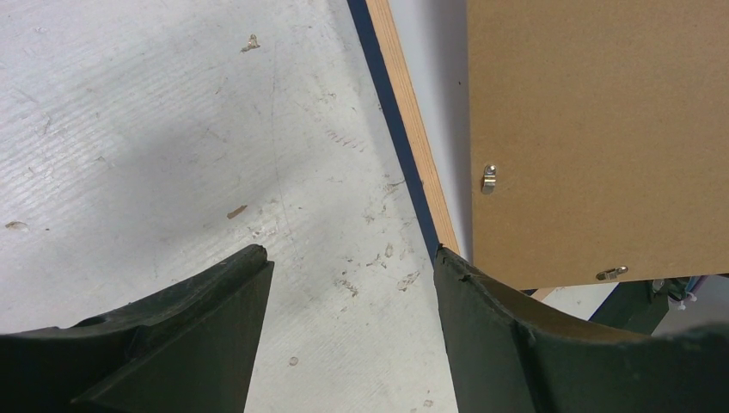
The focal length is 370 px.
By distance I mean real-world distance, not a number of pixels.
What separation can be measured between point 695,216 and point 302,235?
27.3cm

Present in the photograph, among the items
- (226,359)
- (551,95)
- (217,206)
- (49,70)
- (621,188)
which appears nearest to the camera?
(226,359)

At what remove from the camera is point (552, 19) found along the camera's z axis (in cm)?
20.8

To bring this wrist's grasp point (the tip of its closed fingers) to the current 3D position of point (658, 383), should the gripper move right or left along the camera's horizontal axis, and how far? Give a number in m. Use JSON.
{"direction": "right", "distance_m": 0.036}

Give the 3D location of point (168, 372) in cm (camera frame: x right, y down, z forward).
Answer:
(-3.9, 3.2, 7.4)

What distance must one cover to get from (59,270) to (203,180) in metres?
0.078

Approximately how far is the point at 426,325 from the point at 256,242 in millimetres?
161

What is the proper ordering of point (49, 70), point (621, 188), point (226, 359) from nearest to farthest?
point (226, 359) < point (49, 70) < point (621, 188)

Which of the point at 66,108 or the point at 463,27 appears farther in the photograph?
the point at 463,27

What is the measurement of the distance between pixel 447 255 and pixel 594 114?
0.568 feet

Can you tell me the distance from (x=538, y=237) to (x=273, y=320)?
19.9cm

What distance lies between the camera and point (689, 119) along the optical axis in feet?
0.745

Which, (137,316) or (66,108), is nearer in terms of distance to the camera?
(137,316)

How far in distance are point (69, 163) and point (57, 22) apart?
6.0cm

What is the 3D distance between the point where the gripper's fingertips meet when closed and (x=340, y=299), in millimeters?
118

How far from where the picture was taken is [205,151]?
0.198 m

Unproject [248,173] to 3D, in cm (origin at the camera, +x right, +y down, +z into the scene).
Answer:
(-6.5, -2.2, 21.2)

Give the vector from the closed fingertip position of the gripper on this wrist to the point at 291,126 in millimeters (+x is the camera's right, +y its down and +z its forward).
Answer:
(-37, -67, 70)

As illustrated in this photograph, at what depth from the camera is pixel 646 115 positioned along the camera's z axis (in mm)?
229

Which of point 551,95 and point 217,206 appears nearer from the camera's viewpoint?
point 217,206

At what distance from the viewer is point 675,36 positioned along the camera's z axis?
207mm

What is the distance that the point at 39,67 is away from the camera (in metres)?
0.159

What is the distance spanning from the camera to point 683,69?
21.4cm

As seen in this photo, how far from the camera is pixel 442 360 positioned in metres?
0.323

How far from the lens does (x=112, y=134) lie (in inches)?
6.94

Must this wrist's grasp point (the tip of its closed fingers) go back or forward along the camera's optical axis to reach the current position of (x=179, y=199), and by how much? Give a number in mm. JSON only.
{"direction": "forward", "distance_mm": 47}

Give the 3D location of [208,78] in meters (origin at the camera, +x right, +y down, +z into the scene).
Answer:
(-0.080, -0.069, 0.193)
